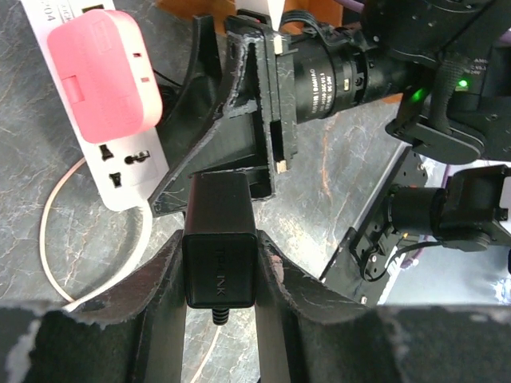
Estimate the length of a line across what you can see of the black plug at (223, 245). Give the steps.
Real size ≈ 2.6 cm
Edges: (182, 245), (257, 245)
Apparent size = 257 − 182 = 75 px
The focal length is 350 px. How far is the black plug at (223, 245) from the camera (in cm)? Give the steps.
Distance = focal length × real size ÷ apparent size = 350 × 2.6 ÷ 75 = 12.1 cm
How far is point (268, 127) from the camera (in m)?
0.200
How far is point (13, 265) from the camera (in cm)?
22.4
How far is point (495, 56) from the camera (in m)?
0.215
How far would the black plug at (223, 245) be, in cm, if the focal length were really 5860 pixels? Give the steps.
Distance = focal length × real size ÷ apparent size = 5860 × 2.6 ÷ 75 = 203.1 cm
